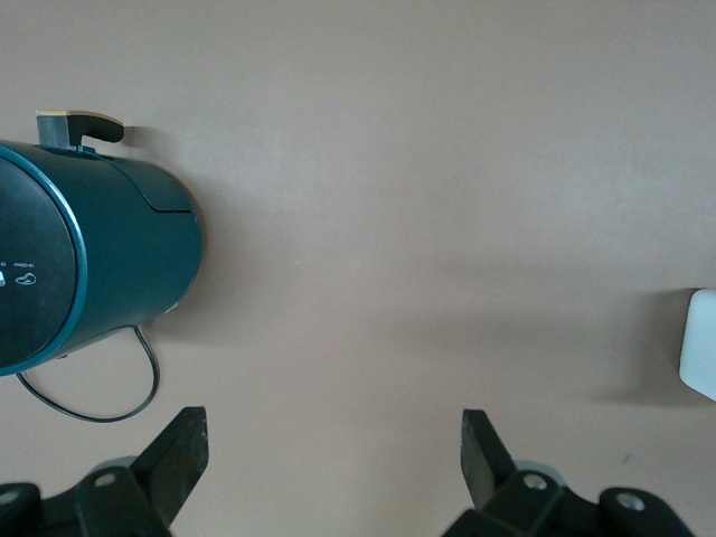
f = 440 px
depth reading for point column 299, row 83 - 59 cm
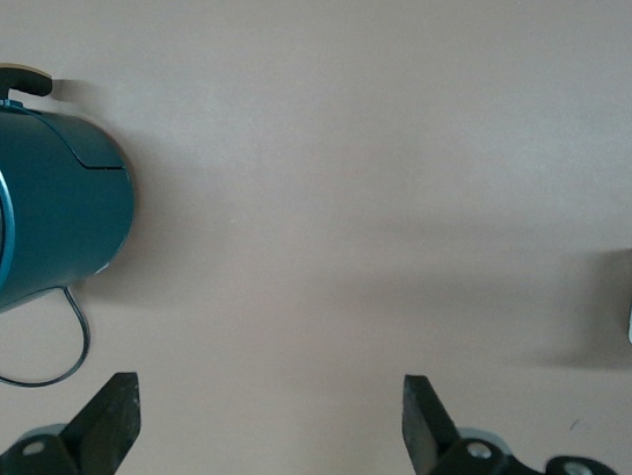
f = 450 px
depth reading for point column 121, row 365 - 65 cm
